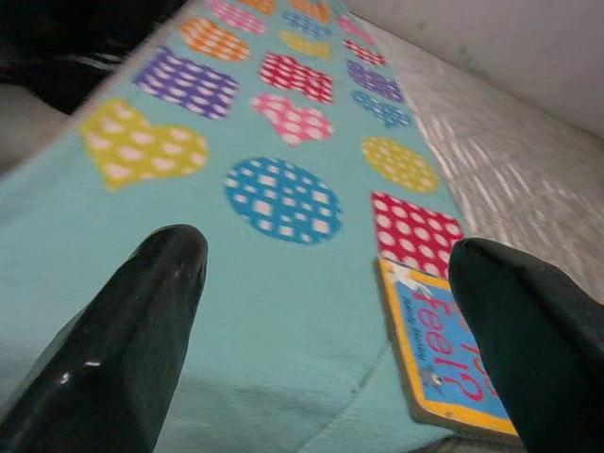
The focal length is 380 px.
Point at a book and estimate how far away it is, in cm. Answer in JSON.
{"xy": [451, 394], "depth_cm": 29.7}
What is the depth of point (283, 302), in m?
0.32
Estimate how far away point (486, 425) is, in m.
0.29
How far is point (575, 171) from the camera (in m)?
1.06
